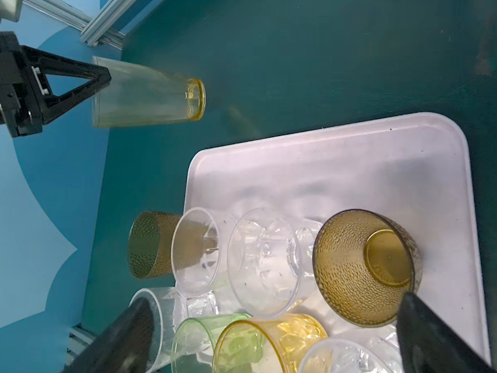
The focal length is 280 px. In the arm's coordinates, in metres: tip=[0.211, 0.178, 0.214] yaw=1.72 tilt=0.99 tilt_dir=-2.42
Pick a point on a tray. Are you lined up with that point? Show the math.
Tray: at (391, 167)
Going straight down, the gripper lands at: (411, 270)
Gap right in the picture ≈ -0.006 m
Gap up in the picture ≈ 0.088 m
Picture right, in the arm's axes = (cos(yaw), sin(yaw)) = (cos(1.72), sin(1.72)) = (-0.149, 0.989)
Picture up, in the arm's axes = (-sin(yaw), cos(yaw)) = (-0.989, -0.149)
Move = gap right * picture right + gap up * picture up = -0.006 * (-0.149, 0.989) + 0.088 * (-0.989, -0.149) = (-0.086, -0.019) m
Goal = tip + move = (0.211, 0.178) + (-0.086, -0.019) = (0.125, 0.159) m
Length of the move = sqrt((-0.086)^2 + (-0.019)^2) = 0.088 m
Lined up (within 0.02 m)? 0.088 >= 0.02, so no
